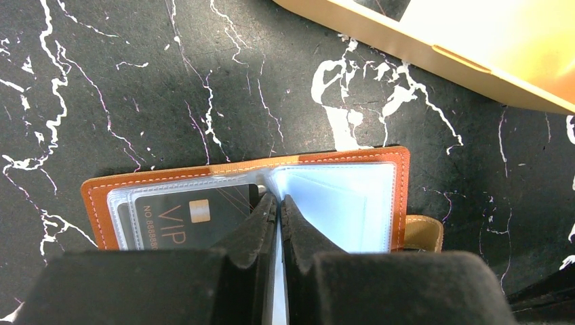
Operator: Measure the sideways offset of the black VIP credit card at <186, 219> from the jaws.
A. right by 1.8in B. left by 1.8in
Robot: B.
